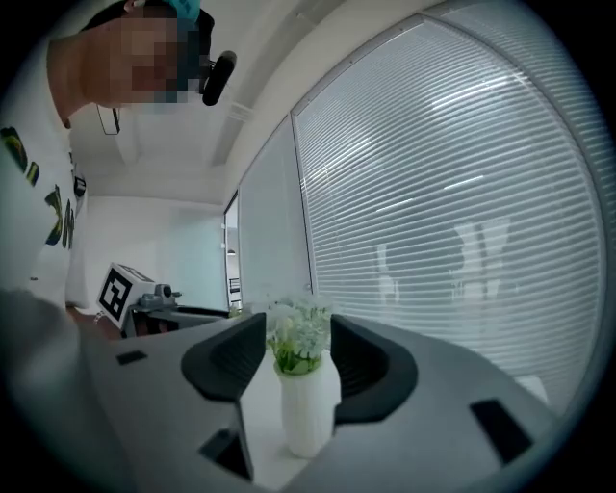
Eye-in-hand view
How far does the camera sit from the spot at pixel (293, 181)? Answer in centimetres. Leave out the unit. 83.4
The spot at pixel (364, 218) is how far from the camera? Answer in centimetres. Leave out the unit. 50.6
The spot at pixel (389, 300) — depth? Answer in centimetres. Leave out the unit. 42.3
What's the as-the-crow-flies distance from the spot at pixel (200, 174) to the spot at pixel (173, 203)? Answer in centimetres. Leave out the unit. 79.3
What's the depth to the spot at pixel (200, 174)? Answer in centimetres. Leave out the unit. 232.2
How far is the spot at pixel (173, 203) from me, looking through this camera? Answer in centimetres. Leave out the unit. 194.4
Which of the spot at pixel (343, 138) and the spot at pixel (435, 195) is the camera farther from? spot at pixel (343, 138)
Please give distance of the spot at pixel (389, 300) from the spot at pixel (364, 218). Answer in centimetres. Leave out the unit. 30.1
